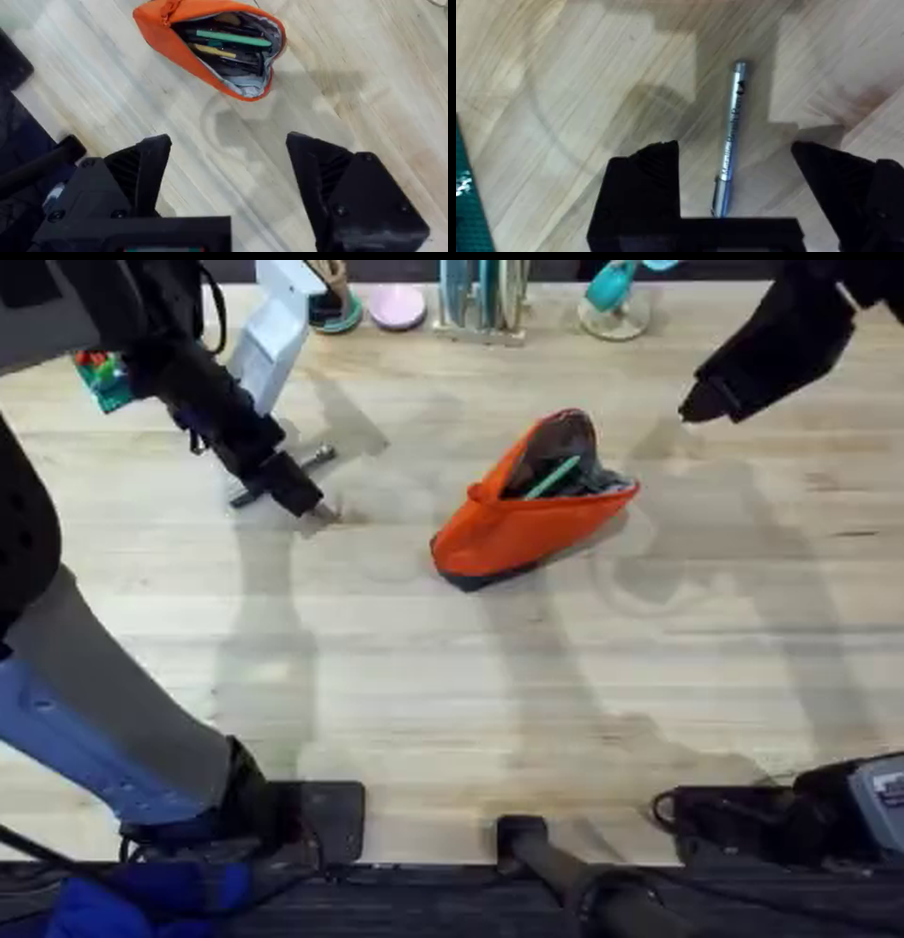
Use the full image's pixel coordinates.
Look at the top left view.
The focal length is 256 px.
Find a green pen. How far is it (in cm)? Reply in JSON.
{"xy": [232, 38], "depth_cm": 38.0}
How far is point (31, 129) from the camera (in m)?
1.428
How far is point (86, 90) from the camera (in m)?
0.466
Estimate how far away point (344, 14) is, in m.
0.395
